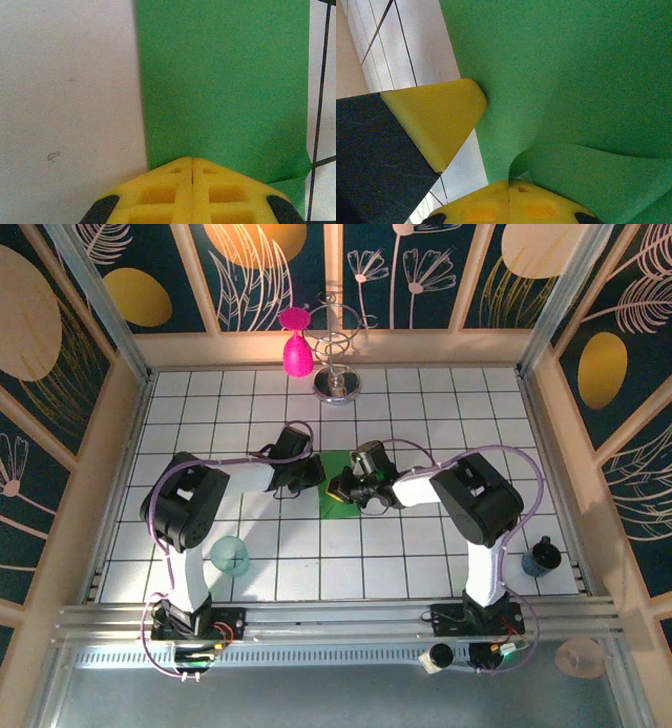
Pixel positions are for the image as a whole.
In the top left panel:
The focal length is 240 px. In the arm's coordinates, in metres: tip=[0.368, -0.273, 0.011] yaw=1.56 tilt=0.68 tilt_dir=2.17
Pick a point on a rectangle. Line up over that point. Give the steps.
Rectangle: pixel (222, 65)
Going straight down, the gripper lands at: (187, 169)
Gap right in the image: about 0.017 m
Gap up in the image: about 0.041 m
Image right, in the arm's axes = (cos(yaw), sin(yaw)) = (cos(1.56), sin(1.56)) = (0.011, 1.000)
Image up, in the arm's axes = (-sin(yaw), cos(yaw)) = (-1.000, 0.011)
Move = gap right * image right + gap up * image up = 0.017 * (0.011, 1.000) + 0.041 * (-1.000, 0.011) = (-0.041, 0.017) m
New position = tip + move = (0.368, -0.273) + (-0.041, 0.017) = (0.327, -0.256) m
Distance to move = sqrt((-0.041)^2 + 0.017^2) = 0.044 m
Lined up before moving (within 0.02 m)? 0.044 >= 0.02, so no
